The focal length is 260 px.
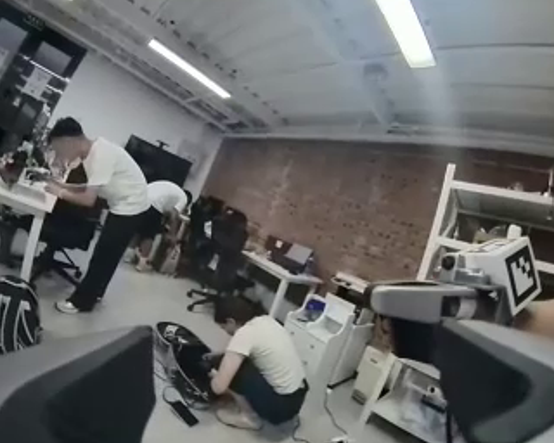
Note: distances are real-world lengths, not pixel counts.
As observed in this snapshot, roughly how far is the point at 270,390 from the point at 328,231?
6.751ft

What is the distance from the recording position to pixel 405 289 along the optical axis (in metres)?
0.208

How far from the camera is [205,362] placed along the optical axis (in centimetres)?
160.1

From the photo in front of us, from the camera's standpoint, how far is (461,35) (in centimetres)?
135.8

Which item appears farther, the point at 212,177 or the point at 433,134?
the point at 212,177

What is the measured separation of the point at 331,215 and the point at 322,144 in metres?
1.104

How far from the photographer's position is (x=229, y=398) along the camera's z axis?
1432mm

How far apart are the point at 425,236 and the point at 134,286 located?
9.813ft

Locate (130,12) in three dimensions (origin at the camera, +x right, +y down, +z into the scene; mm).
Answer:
(-1774, -2391, 2334)

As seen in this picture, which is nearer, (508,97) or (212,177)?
(508,97)

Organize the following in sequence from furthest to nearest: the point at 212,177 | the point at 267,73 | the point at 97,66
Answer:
the point at 212,177 > the point at 97,66 > the point at 267,73

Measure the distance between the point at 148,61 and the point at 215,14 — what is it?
1.727 metres

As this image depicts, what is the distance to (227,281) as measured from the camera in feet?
8.725

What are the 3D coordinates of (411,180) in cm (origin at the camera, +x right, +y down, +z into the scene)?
(141.9, -42.3, 252.7)

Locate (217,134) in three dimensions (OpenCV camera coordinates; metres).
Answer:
(-1.265, -1.813, 5.230)

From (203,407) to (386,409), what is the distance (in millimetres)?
1239

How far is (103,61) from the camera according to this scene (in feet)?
11.607

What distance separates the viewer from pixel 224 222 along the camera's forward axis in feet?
8.808

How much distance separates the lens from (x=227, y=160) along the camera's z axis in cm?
505.8

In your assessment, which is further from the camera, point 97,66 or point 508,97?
point 97,66

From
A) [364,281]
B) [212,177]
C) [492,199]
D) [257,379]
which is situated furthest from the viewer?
[212,177]

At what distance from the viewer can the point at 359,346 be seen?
2.173 meters

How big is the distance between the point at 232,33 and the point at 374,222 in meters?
2.589
